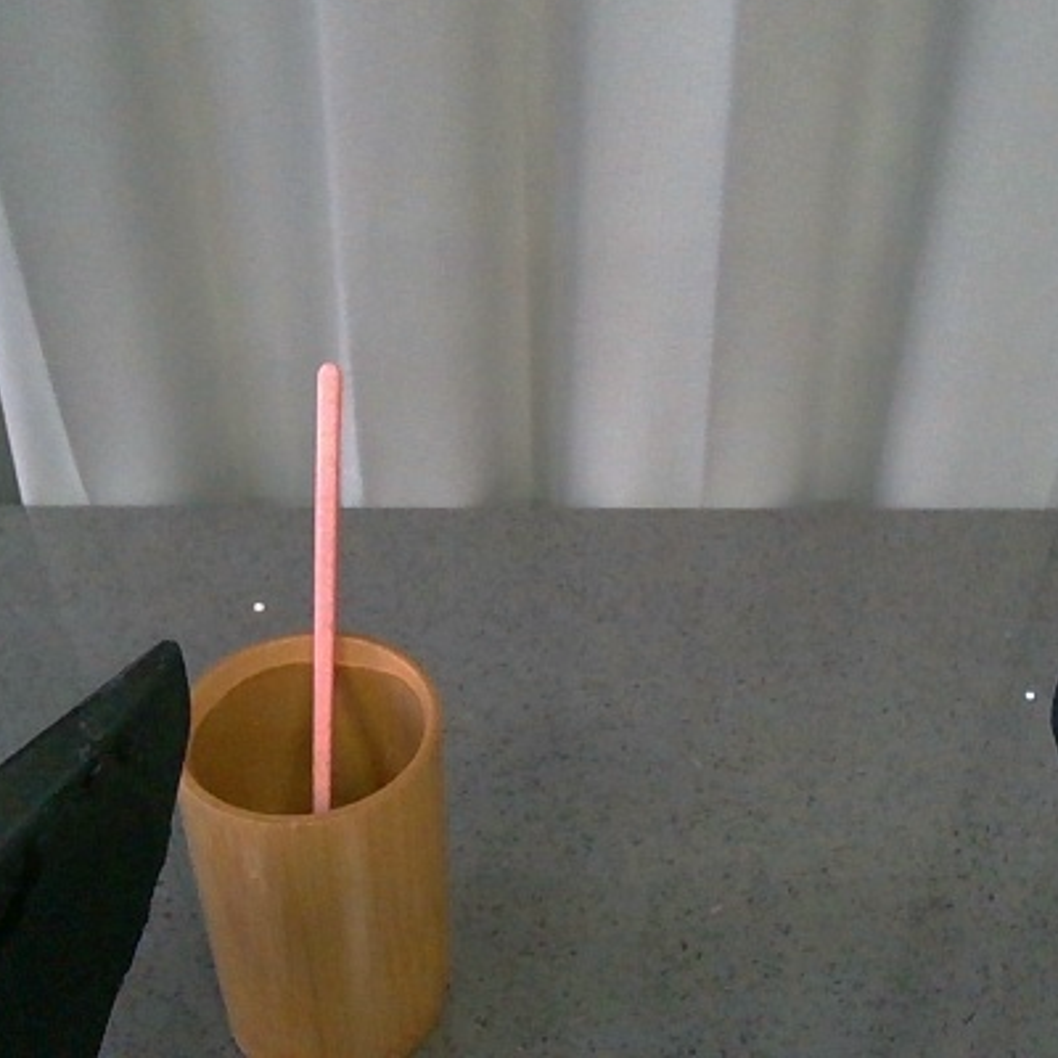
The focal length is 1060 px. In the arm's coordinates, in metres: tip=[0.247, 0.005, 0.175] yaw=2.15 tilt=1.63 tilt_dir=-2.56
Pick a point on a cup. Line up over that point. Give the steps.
Cup: pixel (321, 905)
Spot straight below the gripper: below the picture
Offset right in the picture ≈ -0.067 m
Offset up in the picture ≈ 0.129 m
Picture right, in the arm's axes = (cos(yaw), sin(yaw)) = (cos(2.15), sin(2.15)) = (-0.547, 0.837)
Picture up, in the arm's axes = (-sin(yaw), cos(yaw)) = (-0.837, -0.547)
Move = offset right · picture right + offset up · picture up = -0.067 · (-0.547, 0.837) + 0.129 · (-0.837, -0.547) = (-0.071, -0.127) m
New position = tip + move = (0.247, 0.005) + (-0.071, -0.127) = (0.176, -0.122) m
Distance to move = √((-0.071)² + (-0.127)²) = 0.145 m
Lined up before the move (within 0.02 m)? 0.145 ≥ 0.02, so no
